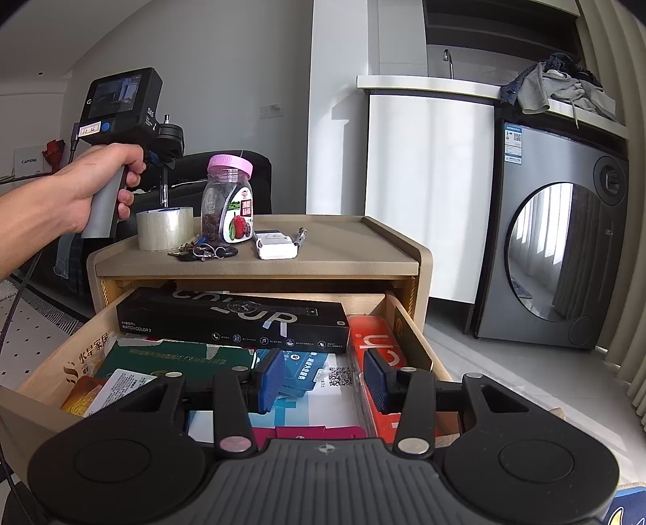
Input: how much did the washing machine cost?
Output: can't tell from the photo
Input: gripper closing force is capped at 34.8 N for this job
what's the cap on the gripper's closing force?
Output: 34.8 N
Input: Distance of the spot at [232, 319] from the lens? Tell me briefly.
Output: Maybe 310 mm.
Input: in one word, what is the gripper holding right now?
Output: nothing
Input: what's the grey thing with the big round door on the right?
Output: it's a front-loading washing machine.
